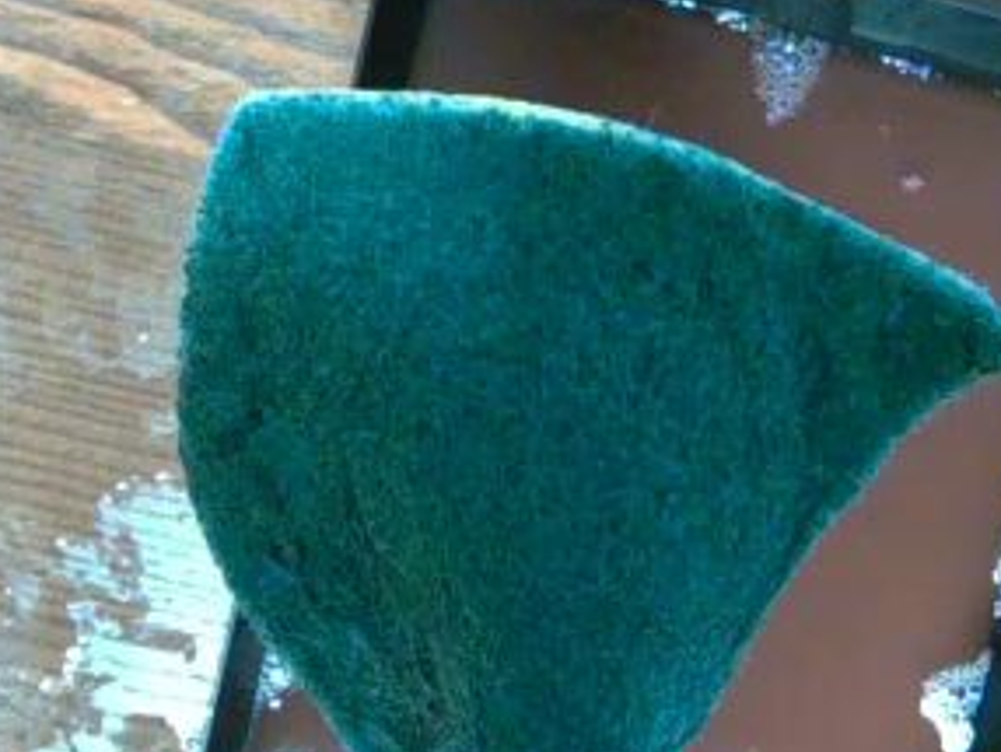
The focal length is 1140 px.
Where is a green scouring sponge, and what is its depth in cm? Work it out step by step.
Position in the image: (568, 365)
Endpoints: (200, 217), (757, 623)
Apparent size = √((757 - 200)² + (623 - 217)²) = 689 px
True size ≈ 5.6 cm
Depth = focal length × true size / apparent size = 1140 × 5.6 / 689 = 9.3 cm
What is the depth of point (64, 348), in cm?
27.4
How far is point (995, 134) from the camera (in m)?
0.272
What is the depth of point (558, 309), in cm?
9.0
